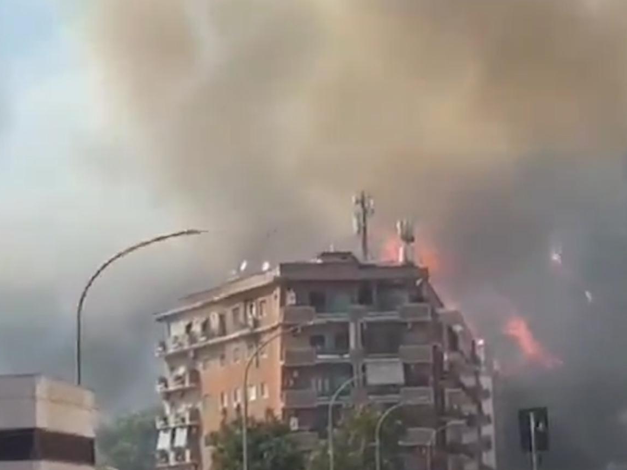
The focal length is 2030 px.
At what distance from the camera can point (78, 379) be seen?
6099 cm

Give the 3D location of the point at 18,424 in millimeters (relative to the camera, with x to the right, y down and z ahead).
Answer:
(-8997, 5794, 62040)

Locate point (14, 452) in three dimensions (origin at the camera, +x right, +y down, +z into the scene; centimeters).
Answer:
(-911, 662, 6188)

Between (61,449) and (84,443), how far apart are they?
3.27 m

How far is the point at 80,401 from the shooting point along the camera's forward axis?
67.6 m

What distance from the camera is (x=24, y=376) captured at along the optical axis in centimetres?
6320

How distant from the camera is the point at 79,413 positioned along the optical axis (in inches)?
2657

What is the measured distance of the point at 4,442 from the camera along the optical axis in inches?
2440

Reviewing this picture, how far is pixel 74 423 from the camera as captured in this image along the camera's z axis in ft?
219

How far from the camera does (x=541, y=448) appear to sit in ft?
254

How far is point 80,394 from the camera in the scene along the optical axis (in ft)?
221

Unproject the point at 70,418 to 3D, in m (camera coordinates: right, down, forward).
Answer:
(-7.91, 5.99, 66.25)

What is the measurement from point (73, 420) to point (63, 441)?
1656 millimetres

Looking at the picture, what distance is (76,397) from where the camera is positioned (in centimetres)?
6687
